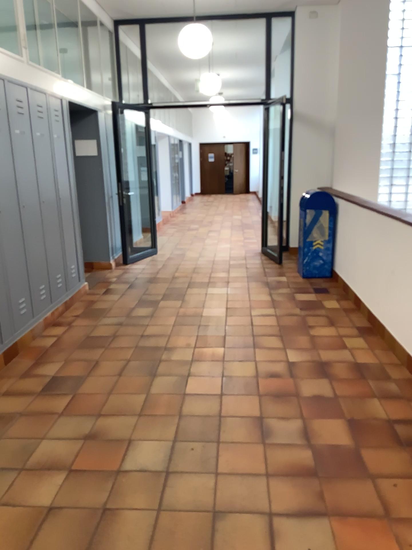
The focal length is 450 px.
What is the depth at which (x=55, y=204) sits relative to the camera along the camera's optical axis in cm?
454

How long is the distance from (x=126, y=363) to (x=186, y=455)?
49.0 inches

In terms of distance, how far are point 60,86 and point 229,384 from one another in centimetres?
343

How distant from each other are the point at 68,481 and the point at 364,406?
1769mm

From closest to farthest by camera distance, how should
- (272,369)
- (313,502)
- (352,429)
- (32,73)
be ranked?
1. (313,502)
2. (352,429)
3. (272,369)
4. (32,73)

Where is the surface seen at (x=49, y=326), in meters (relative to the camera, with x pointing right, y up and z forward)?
(-1.46, -0.54, 4.23)

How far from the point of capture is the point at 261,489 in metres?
2.11

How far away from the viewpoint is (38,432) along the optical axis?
2609 mm

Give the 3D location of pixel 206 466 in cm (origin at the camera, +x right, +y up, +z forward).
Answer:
(0, -100, 228)

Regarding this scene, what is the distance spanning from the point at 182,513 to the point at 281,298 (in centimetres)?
320

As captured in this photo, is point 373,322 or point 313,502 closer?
point 313,502

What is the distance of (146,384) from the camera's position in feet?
10.3

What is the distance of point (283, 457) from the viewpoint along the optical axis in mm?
2332

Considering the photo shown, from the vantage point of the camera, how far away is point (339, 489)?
211 centimetres

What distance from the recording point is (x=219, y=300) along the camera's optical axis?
16.1ft

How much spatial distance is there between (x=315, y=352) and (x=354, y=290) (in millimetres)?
1313

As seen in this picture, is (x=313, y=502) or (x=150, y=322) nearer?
(x=313, y=502)

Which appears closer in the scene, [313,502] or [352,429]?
[313,502]

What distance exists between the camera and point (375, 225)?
13.2 feet

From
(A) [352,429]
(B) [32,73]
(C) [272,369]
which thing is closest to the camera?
(A) [352,429]

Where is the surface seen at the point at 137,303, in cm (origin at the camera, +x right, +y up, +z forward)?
(-73, -37, 488)

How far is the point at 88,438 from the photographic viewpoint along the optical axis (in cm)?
253

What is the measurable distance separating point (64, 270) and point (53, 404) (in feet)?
7.00
